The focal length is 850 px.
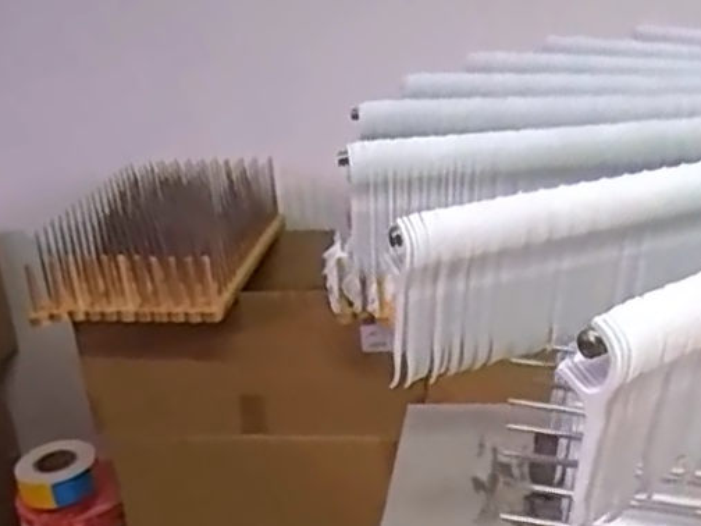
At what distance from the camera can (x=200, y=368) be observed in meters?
1.52

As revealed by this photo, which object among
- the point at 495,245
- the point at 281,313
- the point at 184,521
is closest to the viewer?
the point at 495,245

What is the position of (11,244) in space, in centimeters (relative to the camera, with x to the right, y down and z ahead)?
(-71.6, -3.9, 185.6)

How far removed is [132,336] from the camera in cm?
148.6

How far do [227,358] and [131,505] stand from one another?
1.709ft

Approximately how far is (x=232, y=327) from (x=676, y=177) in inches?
46.49

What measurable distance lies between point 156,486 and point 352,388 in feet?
1.69

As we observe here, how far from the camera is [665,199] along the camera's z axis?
1.090 ft

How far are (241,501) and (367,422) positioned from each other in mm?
356

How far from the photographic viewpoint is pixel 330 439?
1583 millimetres

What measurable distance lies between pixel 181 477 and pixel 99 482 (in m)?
0.22

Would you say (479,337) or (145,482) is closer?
(479,337)

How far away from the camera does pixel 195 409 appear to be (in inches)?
62.48

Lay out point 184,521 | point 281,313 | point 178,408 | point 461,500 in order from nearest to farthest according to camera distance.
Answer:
point 461,500 < point 281,313 < point 178,408 < point 184,521

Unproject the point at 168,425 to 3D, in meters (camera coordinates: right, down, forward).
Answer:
(-0.340, 0.305, 1.620)

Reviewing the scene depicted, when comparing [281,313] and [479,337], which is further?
[281,313]

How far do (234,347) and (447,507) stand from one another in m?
0.86

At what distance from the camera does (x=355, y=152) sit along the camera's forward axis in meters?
0.40

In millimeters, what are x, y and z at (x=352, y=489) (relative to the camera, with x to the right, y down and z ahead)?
(4, 435, 1634)

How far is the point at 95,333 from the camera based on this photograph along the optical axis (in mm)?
1494

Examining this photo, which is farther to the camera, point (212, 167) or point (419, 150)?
point (212, 167)

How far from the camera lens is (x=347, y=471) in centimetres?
161.7

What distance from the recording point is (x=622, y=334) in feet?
0.69
